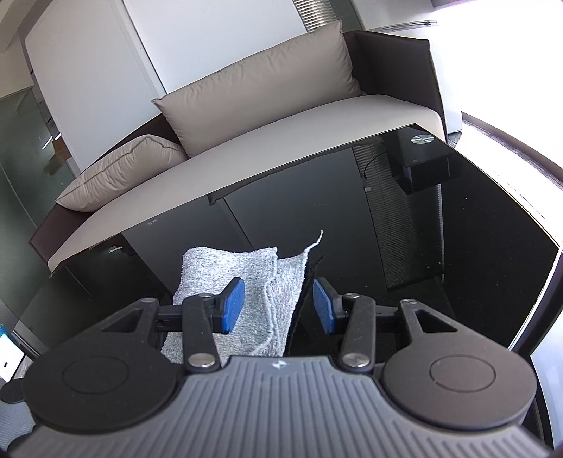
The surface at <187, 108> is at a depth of 1.095 metres.
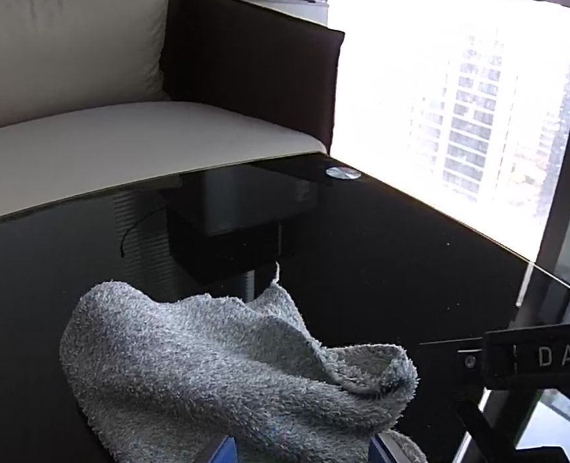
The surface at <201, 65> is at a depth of 1.214 metres.
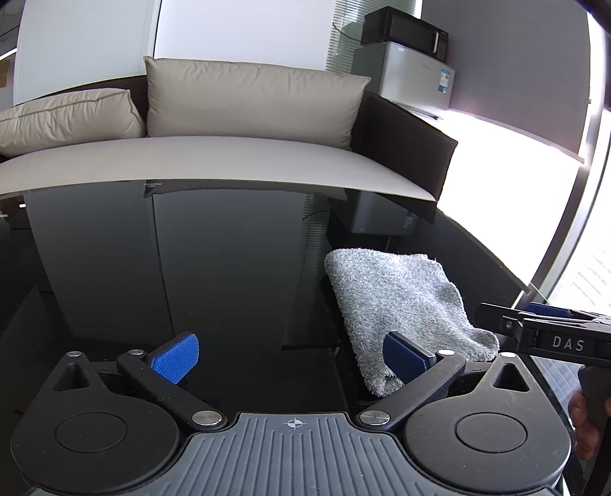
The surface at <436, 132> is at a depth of 0.761 metres.
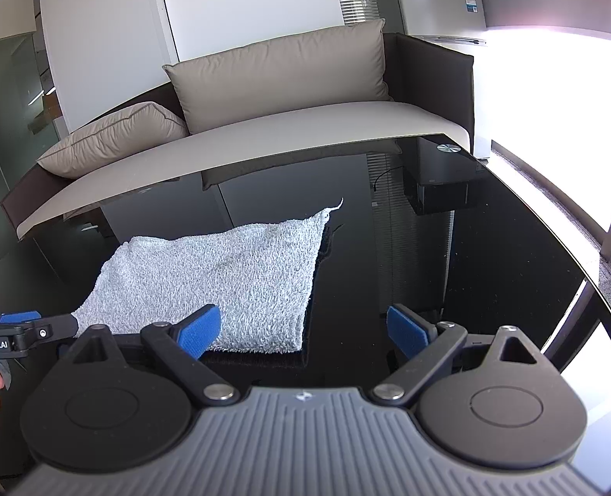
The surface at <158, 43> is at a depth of 1.134 metres.
